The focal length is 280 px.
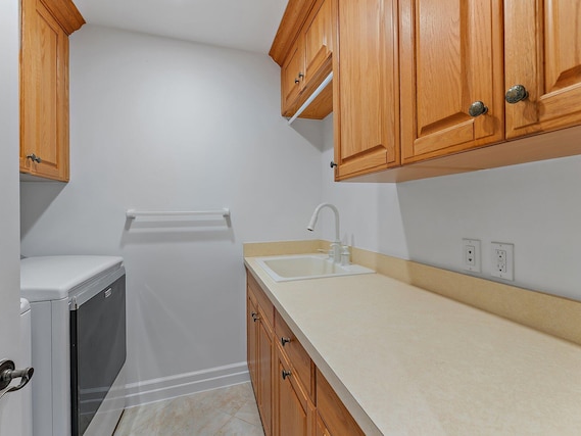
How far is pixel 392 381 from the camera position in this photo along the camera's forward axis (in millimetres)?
536

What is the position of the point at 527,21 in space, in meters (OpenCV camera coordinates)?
(0.45, -0.37, 0.52)

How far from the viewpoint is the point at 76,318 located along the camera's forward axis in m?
1.09

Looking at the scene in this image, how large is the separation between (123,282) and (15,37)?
1.37 meters

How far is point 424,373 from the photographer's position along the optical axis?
1.85 ft

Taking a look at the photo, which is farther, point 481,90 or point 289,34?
point 289,34

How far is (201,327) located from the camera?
1957 mm

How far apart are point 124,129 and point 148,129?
0.46ft

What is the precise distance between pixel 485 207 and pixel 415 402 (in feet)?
2.45

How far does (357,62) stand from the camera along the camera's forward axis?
107 cm

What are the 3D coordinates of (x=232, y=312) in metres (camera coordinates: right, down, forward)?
(-0.41, 0.68, 2.02)

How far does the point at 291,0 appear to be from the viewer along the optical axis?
5.01 ft

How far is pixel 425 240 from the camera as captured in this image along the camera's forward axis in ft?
3.98

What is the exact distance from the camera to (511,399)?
48cm

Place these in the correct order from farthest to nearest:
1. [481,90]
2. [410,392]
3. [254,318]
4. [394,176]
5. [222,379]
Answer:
1. [222,379]
2. [254,318]
3. [394,176]
4. [481,90]
5. [410,392]

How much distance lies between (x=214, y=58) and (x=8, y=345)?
1943mm

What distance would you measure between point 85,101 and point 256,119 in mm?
1059

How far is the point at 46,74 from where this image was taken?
147 centimetres

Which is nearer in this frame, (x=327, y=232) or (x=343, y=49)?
(x=343, y=49)

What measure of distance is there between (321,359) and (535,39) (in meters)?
0.77

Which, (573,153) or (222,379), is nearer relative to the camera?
(573,153)

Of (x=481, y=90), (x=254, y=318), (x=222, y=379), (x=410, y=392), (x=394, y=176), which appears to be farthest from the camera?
(x=222, y=379)

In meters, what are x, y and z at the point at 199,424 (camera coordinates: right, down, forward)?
(-0.52, 1.19, 1.63)
